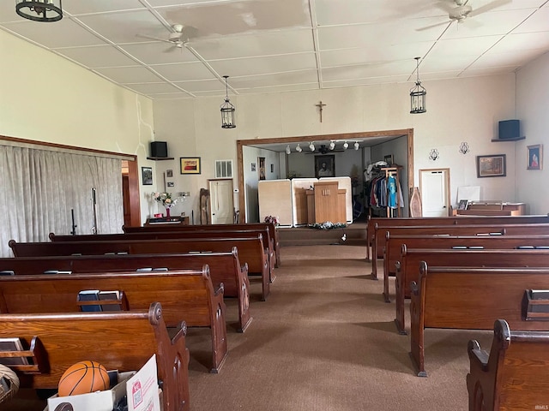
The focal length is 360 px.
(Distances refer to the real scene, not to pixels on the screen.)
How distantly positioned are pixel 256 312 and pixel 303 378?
1410mm

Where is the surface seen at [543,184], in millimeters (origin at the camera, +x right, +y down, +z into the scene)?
(5013, -392, 6730)

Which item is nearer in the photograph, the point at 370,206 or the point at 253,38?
the point at 253,38

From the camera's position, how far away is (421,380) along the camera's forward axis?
100.0 inches

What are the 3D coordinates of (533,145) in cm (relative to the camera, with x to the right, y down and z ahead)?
(503, -117, 699)

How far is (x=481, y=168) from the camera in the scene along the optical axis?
7.99m

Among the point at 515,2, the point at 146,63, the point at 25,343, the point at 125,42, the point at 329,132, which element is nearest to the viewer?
the point at 25,343

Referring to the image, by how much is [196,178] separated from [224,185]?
0.70 meters

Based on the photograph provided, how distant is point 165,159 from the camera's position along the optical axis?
895cm

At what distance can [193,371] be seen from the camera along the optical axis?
278 centimetres

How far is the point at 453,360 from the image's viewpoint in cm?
282

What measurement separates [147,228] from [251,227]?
174 cm

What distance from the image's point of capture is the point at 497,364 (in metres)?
1.53

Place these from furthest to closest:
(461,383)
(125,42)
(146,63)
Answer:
1. (146,63)
2. (125,42)
3. (461,383)

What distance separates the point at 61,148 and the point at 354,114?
237 inches

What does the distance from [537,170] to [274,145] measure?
19.4 ft

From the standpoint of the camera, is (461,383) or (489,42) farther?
(489,42)

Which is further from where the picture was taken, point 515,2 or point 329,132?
point 329,132

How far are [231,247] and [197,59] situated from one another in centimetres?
368

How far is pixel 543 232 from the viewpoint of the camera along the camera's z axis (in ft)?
14.6

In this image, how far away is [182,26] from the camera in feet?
15.8

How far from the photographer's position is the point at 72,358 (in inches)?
71.1

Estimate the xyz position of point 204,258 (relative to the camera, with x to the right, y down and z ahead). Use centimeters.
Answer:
(-64, 48, 331)
